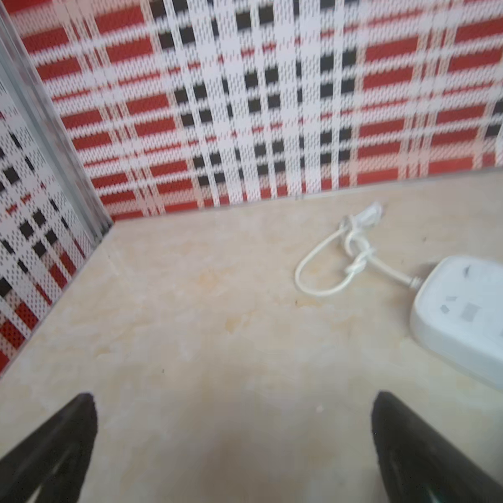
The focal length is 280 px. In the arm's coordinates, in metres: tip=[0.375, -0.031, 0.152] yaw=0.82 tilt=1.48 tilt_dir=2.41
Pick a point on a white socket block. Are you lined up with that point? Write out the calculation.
White socket block: pixel (501, 322)
Spot straight below the gripper: below the picture
Offset right in the picture ≈ 0.184 m
Offset up in the picture ≈ 0.095 m
Picture right, in the arm's axes = (cos(yaw), sin(yaw)) = (cos(0.82), sin(0.82)) = (0.682, 0.731)
Picture up, in the arm's axes = (-sin(yaw), cos(yaw)) = (-0.731, 0.682)
Move = offset right × picture right + offset up × picture up = 0.184 × (0.682, 0.731) + 0.095 × (-0.731, 0.682) = (0.056, 0.199) m
New position = tip + move = (0.375, -0.031) + (0.056, 0.199) = (0.431, 0.168) m
Distance to move = √(0.056² + 0.199²) = 0.207 m
Lined up (within 0.02 m)? 0.207 ≥ 0.02, so no
